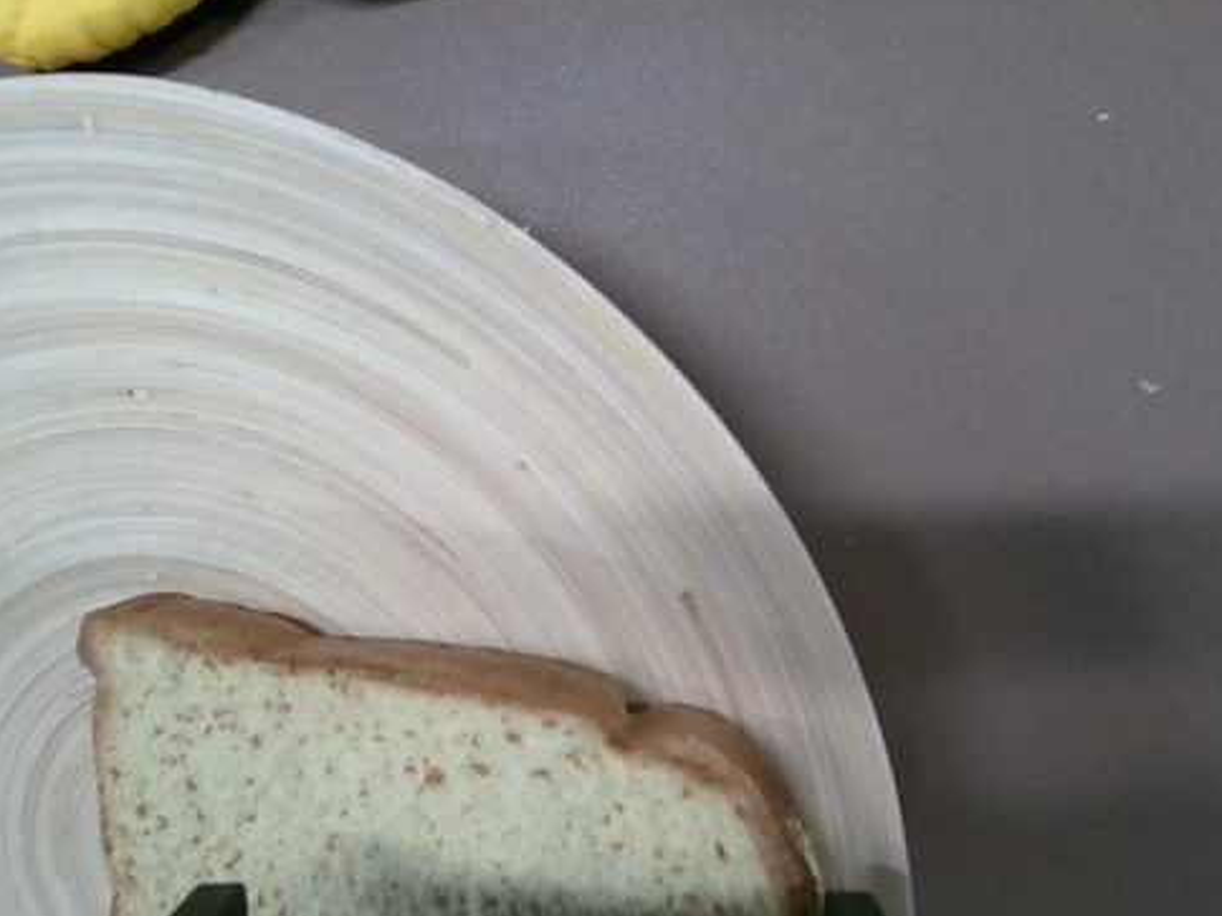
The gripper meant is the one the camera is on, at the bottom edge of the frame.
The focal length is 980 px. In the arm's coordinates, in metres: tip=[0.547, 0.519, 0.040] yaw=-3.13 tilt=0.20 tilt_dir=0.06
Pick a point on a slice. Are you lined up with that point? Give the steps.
Slice: at (451, 866)
Where the gripper would land: (544, 912)
Gap right in the picture: about -0.016 m
Gap up in the picture: about 0.007 m
Picture right, in the arm's axes = (cos(yaw), sin(yaw)) = (cos(-3.13), sin(-3.13)) = (-1.000, -0.012)
Picture up, in the arm's axes = (-sin(yaw), cos(yaw)) = (0.012, -1.000)
Move = gap right * picture right + gap up * picture up = -0.016 * (-1.000, -0.012) + 0.007 * (0.012, -1.000) = (0.016, -0.007) m
Target = tip + move = (0.547, 0.519) + (0.016, -0.007) = (0.563, 0.512) m
Distance to move = sqrt(0.016^2 + (-0.007)^2) = 0.017 m
Lined up (within 0.02 m)? 0.017 < 0.02, so yes
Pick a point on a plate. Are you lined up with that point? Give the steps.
Plate: at (173, 451)
Where the gripper would land: (544, 912)
Gap right in the picture: about -0.076 m
Gap up in the picture: about 0.078 m
Picture right, in the arm's axes = (cos(yaw), sin(yaw)) = (cos(-3.13), sin(-3.13)) = (-1.000, -0.012)
Picture up, in the arm's axes = (-sin(yaw), cos(yaw)) = (0.012, -1.000)
Move = gap right * picture right + gap up * picture up = -0.076 * (-1.000, -0.012) + 0.078 * (0.012, -1.000) = (0.077, -0.077) m
Target = tip + move = (0.547, 0.519) + (0.077, -0.077) = (0.624, 0.442) m
Distance to move = sqrt(0.077^2 + (-0.077)^2) = 0.109 m
Lined up (within 0.02 m)? 0.109 >= 0.02, so no
